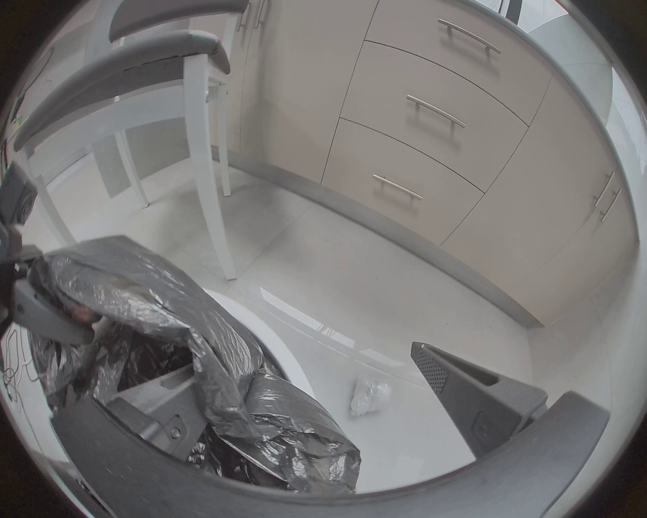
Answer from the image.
The picture puts the spot at (464, 294) at a depth of 22.3 inches.
Seen from the camera, the spot at (265, 149) lies at a depth of 21.7 inches.
The spot at (312, 271) has a depth from the camera of 18.5 inches.
When the spot at (317, 130) and the spot at (213, 114) are compared by distance to the camera, the closer is the spot at (317, 130).
Measured from the camera, the spot at (380, 208) is 20.8 inches away.
The spot at (275, 224) lies at roughly 21.7 inches from the camera.
Taking depth into account, the spot at (312, 271) and the spot at (317, 130) are 16.4 inches apart.
